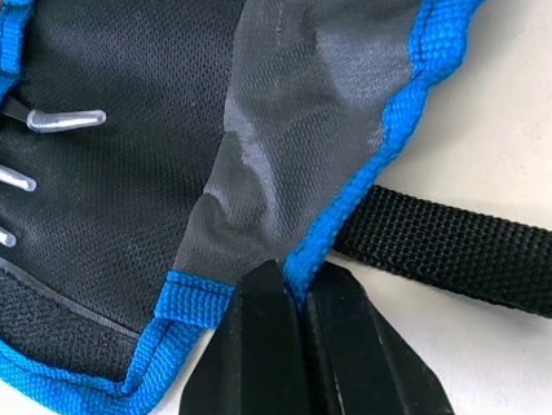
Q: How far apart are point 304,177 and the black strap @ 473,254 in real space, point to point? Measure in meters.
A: That's roughly 0.034 m.
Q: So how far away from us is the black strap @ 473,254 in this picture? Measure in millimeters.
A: 95 mm or so.
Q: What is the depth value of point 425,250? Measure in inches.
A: Approximately 3.9 in.
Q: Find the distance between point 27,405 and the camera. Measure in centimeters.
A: It's roughly 12.9 cm from the lens.
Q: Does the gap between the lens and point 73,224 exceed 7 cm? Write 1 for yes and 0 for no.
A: 1
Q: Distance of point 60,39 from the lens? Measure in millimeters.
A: About 139 mm from the camera.
